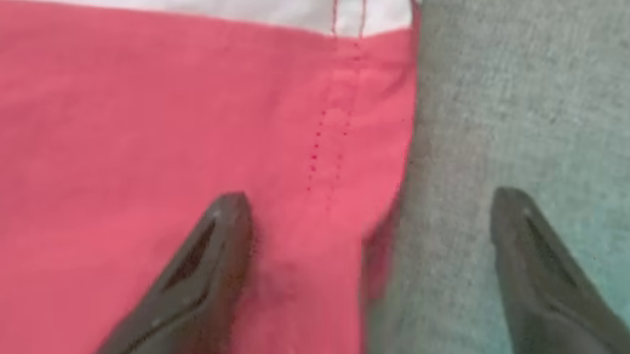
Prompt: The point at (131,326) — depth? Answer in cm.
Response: 7.9cm

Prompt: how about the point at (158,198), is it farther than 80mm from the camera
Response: Yep

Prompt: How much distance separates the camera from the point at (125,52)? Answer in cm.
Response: 12.2cm

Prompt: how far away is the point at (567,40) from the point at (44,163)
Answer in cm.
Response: 10.4cm

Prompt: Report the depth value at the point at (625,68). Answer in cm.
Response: 11.3cm

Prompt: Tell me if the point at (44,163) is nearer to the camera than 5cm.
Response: Nope

